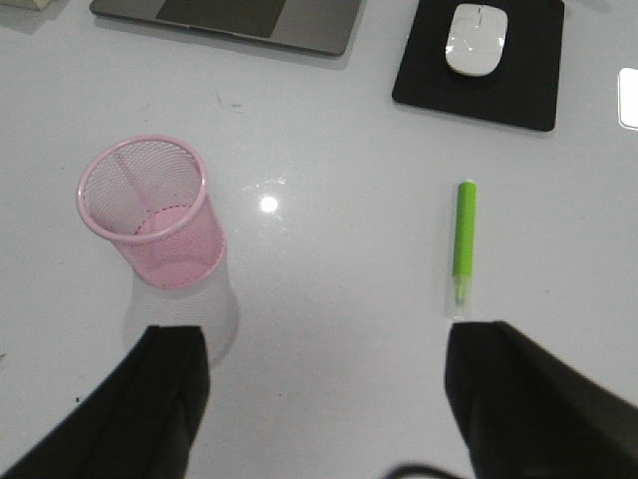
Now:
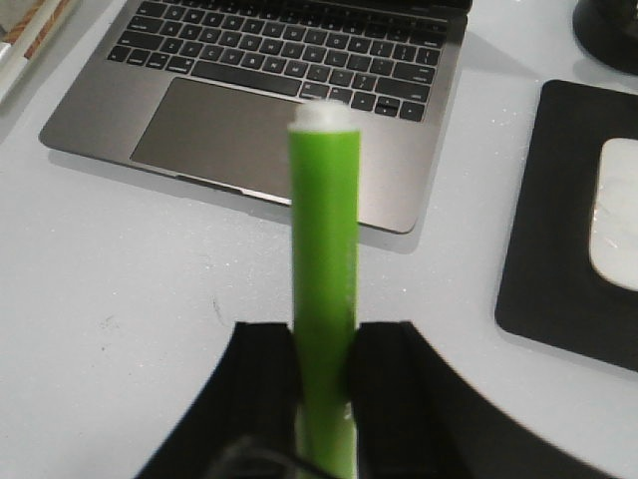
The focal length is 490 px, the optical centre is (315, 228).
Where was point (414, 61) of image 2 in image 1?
out of view
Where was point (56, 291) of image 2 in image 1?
[110, 93]
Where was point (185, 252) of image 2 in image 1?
[196, 71]
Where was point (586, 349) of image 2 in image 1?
[443, 108]
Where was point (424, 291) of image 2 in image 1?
[350, 86]
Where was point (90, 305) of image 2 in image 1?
[135, 100]
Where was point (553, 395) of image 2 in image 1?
[423, 131]
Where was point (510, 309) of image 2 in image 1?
[401, 91]
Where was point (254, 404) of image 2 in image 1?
on the gripper
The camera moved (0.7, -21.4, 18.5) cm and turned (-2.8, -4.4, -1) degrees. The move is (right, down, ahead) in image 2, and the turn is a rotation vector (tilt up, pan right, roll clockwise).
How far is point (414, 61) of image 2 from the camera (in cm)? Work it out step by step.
Same point in image 1: out of view, so can't triangulate
Depth by eye ≈ 39.5 cm
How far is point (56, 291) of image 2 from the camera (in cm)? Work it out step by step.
Same point in image 1: (110, 93)
Lens distortion: small
Without the rotation = (110, 93) rotated by (2.8, 4.4, 1) degrees = (153, 68)
Shift in y = 68 − 291 = -223 px
Pixels from centre = 68 − 228 = -160 px
Depth = (focal length × move down − pixels from centre × move ahead) ÷ shift = (490 × (-21.4) − (-160) × 18.5) ÷ (-223) = (-10486 − (-2960)) ÷ (-223) = -7526 ÷ (-223) = 33.7 cm
